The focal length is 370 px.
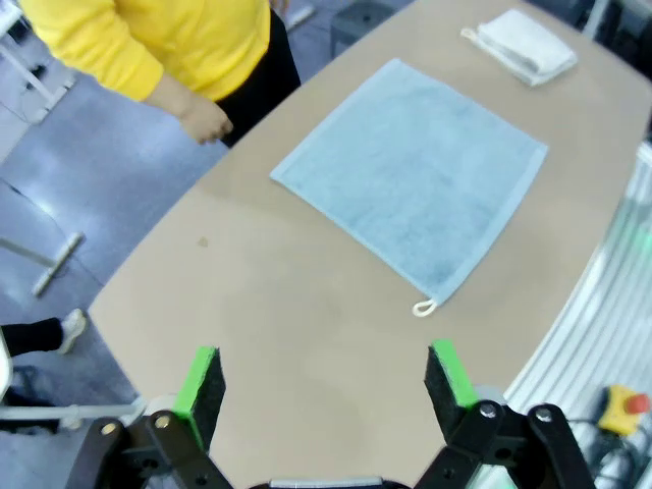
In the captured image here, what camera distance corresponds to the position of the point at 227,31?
0.621 meters

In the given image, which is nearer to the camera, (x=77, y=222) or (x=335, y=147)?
(x=335, y=147)

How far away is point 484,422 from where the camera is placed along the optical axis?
0.089 m

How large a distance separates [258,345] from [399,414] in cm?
22.2

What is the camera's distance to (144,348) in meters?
0.545

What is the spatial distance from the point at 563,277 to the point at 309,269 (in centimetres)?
38.8

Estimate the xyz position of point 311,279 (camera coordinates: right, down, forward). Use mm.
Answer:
(-19, 41, 538)

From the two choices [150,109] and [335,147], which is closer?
[335,147]

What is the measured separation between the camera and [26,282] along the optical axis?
68.72 inches

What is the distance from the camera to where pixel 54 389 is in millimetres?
1502

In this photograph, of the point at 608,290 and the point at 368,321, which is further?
the point at 608,290

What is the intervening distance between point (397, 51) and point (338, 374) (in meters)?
0.614

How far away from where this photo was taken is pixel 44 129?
2178 millimetres

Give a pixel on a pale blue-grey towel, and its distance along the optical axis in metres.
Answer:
(412, 174), 0.567 metres

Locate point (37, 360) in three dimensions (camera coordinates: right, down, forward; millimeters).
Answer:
(-1626, 616, 1575)

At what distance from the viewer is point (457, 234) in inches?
20.57

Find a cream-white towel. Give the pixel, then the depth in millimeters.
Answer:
(524, 45), 598 millimeters

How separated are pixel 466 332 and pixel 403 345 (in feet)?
0.291

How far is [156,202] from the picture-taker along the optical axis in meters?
1.725
